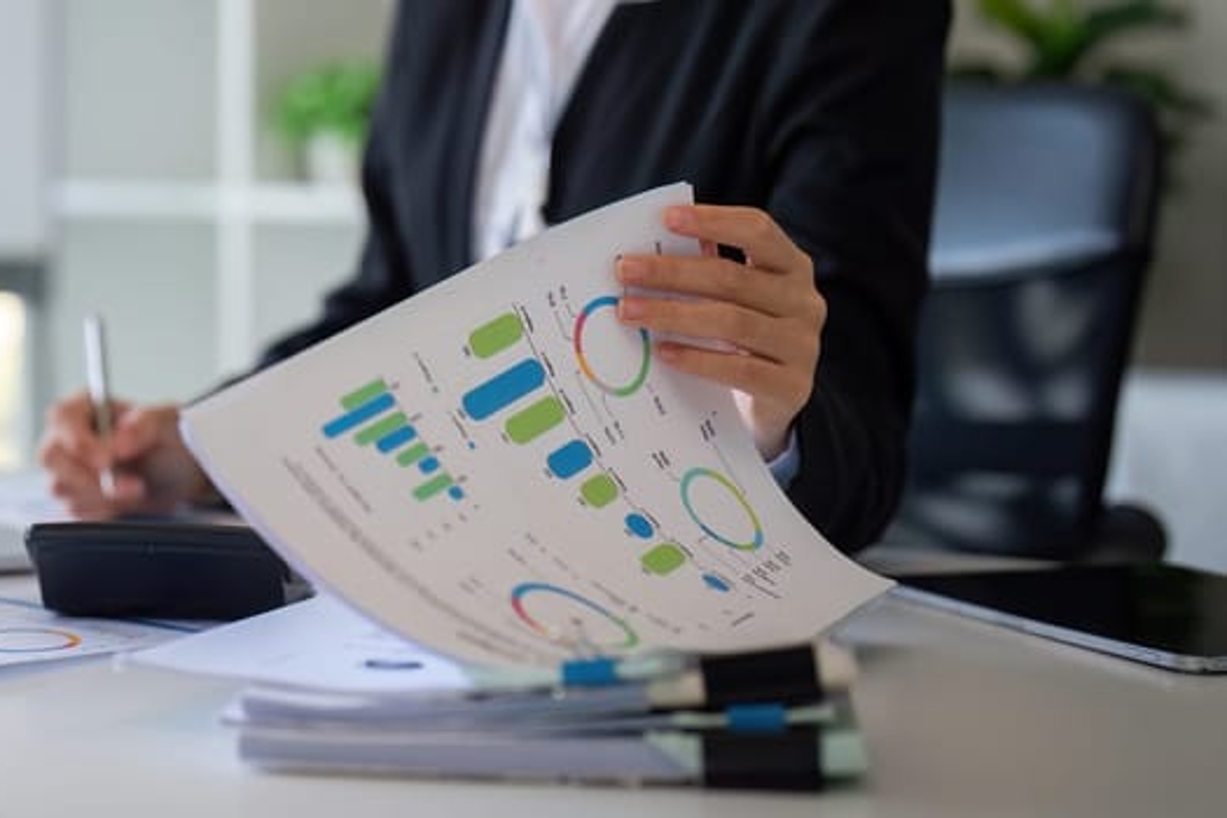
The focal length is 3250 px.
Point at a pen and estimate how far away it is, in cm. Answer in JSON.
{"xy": [99, 391], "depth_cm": 174.7}
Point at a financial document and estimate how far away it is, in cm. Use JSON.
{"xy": [527, 473], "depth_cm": 124.0}
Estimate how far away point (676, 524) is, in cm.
126.7
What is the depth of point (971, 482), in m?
2.20
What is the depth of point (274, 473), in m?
1.18
